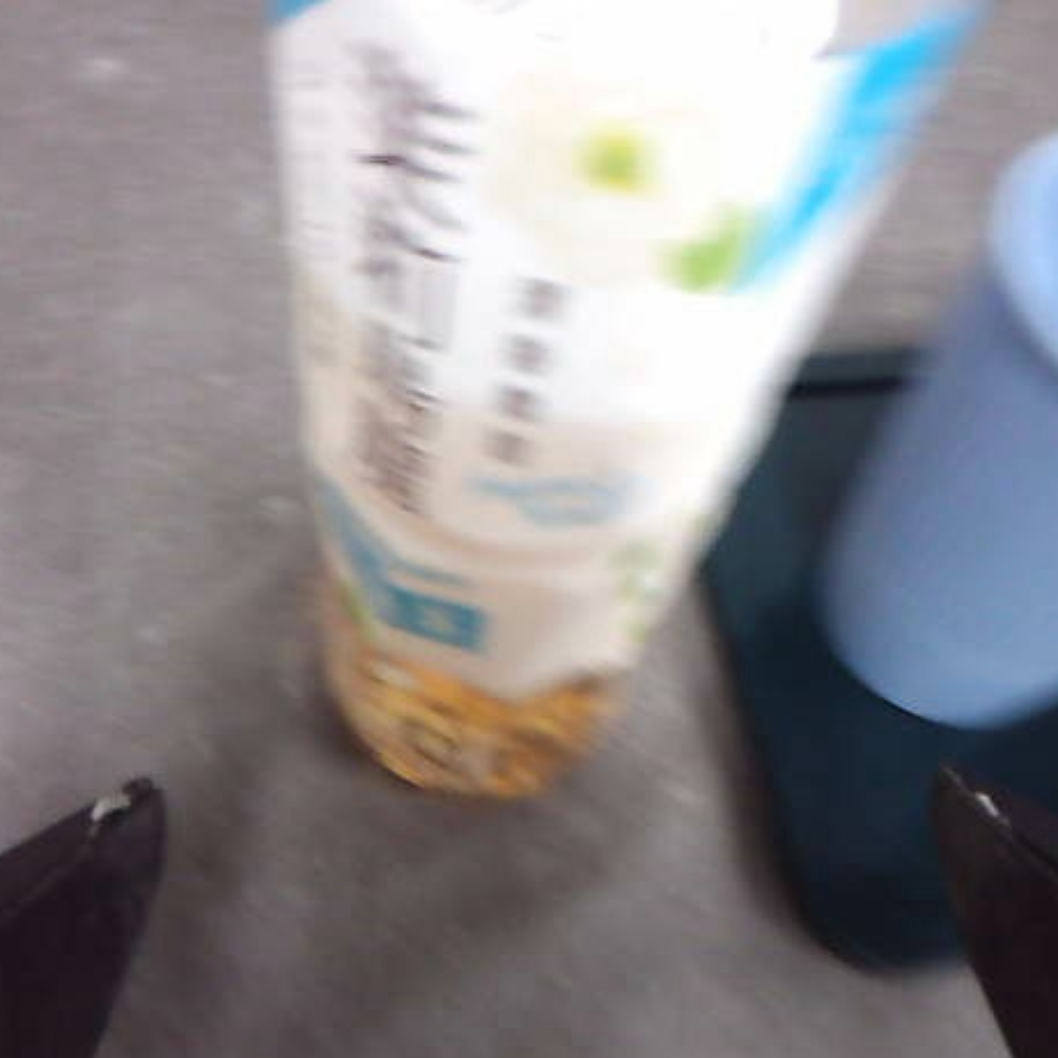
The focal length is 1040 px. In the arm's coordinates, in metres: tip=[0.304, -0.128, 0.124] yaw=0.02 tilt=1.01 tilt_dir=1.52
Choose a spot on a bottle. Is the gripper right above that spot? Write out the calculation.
Bottle: pixel (577, 219)
Going straight down, the gripper lands at: (500, 1013)
Gap right in the image ≈ -0.005 m, ignoring height (the point only appears right of the landing spot because of the viewpoint)
Gap up in the image ≈ 0.031 m
Image right, in the arm's axes = (cos(yaw), sin(yaw)) = (cos(0.02), sin(0.02)) = (1.000, 0.020)
Image up, in the arm's axes = (-sin(yaw), cos(yaw)) = (-0.020, 1.000)
Move = gap right × image right + gap up × image up = -0.005 × (1.000, 0.020) + 0.031 × (-0.020, 1.000) = (-0.006, 0.031) m
Goal = tip + move = (0.304, -0.128) + (-0.006, 0.031) = (0.298, -0.097) m
Distance to move = √((-0.006)² + 0.031²) = 0.032 m
Lined up (within 0.02 m)? 0.032 ≥ 0.02, so no
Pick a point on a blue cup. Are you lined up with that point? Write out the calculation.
Blue cup: pixel (1056, 515)
Going straight down, the gripper lands at: (500, 1013)
Gap right in the image ≈ 0.081 m
Gap up in the image ≈ 0.056 m
Image right, in the arm's axes = (cos(yaw), sin(yaw)) = (cos(0.02), sin(0.02)) = (1.000, 0.020)
Image up, in the arm's axes = (-sin(yaw), cos(yaw)) = (-0.020, 1.000)
Move = gap right × image right + gap up × image up = 0.081 × (1.000, 0.020) + 0.056 × (-0.020, 1.000) = (0.080, 0.058) m
Goal = tip + move = (0.304, -0.128) + (0.080, 0.058) = (0.384, -0.070) m
Distance to move = √(0.080² + 0.058²) = 0.099 m
Lined up (within 0.02 m)? 0.099 ≥ 0.02, so no
